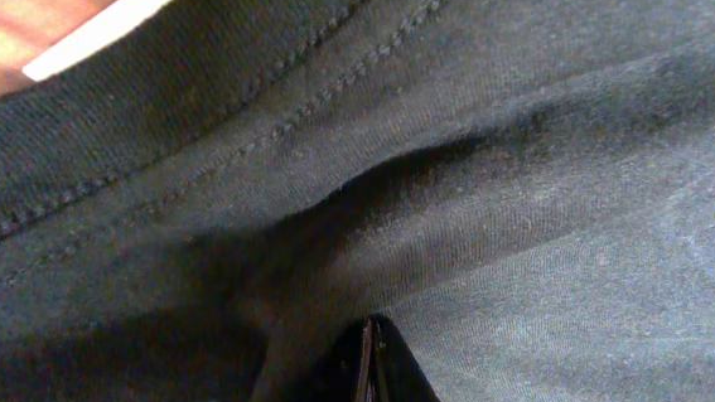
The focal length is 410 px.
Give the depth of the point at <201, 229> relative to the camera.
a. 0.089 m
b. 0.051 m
a
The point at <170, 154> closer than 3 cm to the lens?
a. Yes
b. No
b
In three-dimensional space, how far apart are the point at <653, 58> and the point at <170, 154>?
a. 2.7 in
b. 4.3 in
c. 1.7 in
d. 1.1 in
b
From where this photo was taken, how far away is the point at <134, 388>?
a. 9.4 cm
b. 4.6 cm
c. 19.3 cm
a
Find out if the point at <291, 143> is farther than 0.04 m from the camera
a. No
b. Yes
b
